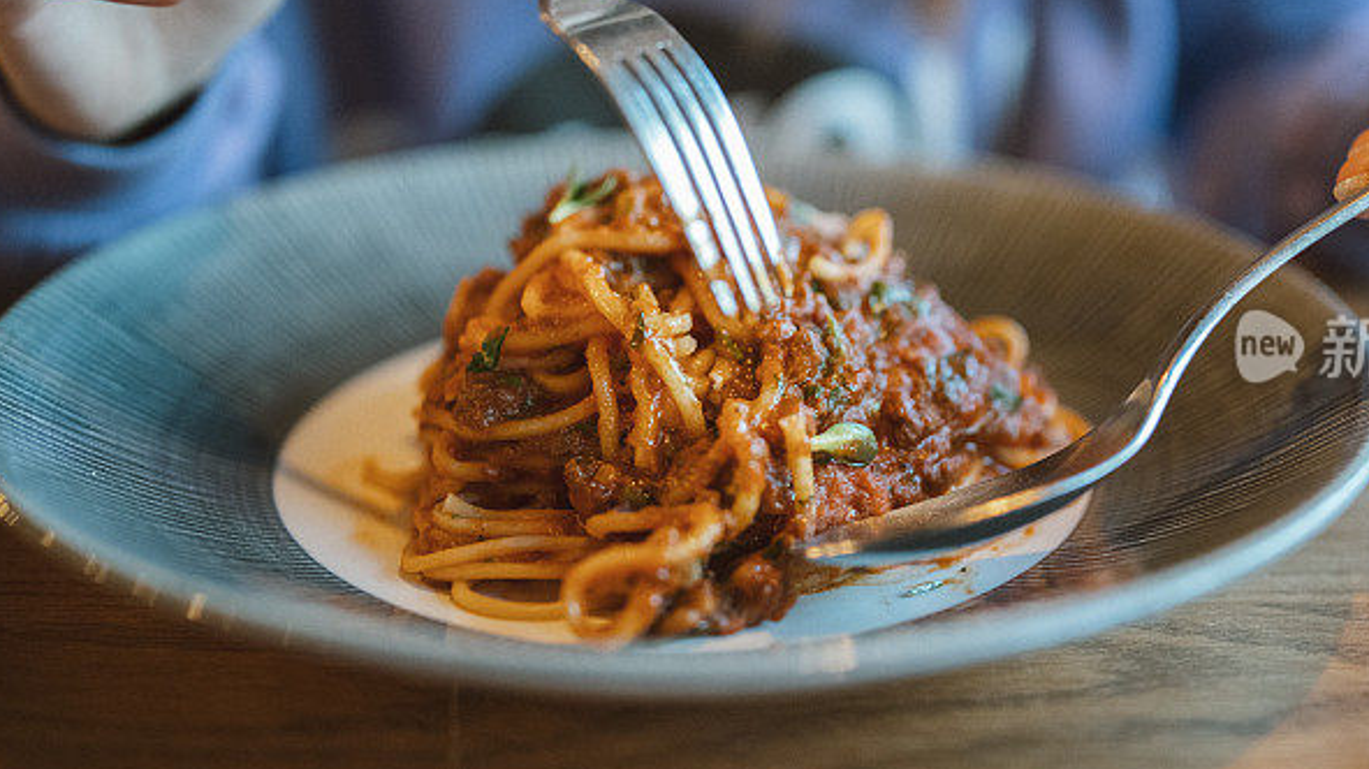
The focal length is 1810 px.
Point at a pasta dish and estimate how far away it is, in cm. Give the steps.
Location: (693, 418)
Edge pixels: (401, 482), (1027, 353)
Size in the image = √((1027 − 401)² + (482 − 353)²) = 639 px
True size ≈ 12.3 cm
Distance = focal length × true size ÷ size in the image = 1810 × 12.3 ÷ 639 = 34.8 cm
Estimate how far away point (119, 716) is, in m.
0.295
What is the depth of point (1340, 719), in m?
0.301
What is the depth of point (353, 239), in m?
0.436
